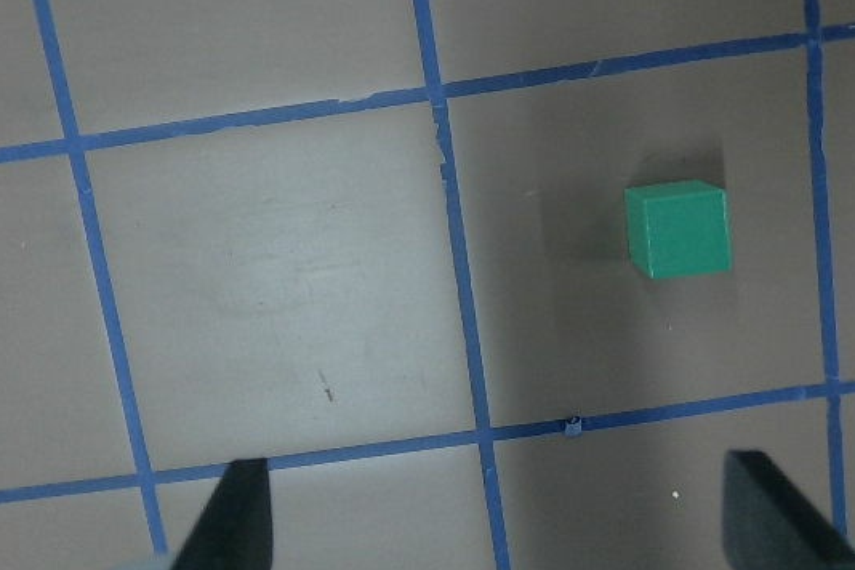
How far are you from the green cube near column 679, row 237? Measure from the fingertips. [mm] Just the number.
312
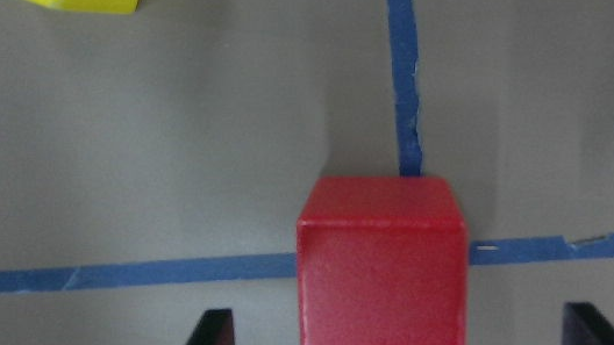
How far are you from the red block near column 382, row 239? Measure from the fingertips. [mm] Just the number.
24
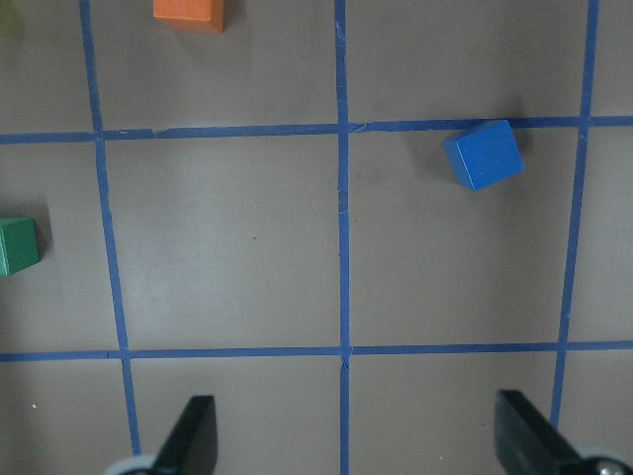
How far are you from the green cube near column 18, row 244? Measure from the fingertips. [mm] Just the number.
431
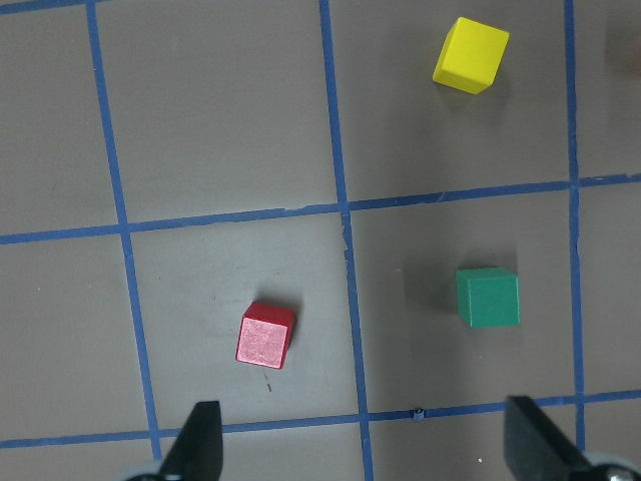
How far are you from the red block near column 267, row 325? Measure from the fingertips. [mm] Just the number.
307
